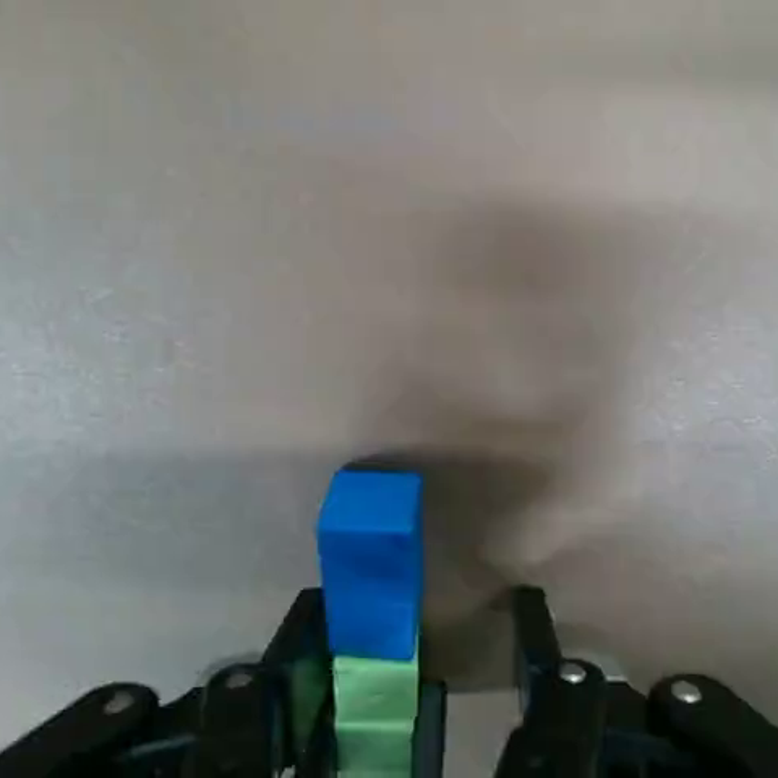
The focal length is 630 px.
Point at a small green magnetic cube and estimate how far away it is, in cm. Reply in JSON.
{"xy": [378, 689], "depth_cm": 12.8}
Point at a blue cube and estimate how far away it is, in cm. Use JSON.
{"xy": [370, 534], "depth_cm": 11.3}
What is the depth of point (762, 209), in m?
0.11
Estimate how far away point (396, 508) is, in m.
0.12
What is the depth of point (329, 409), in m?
0.13
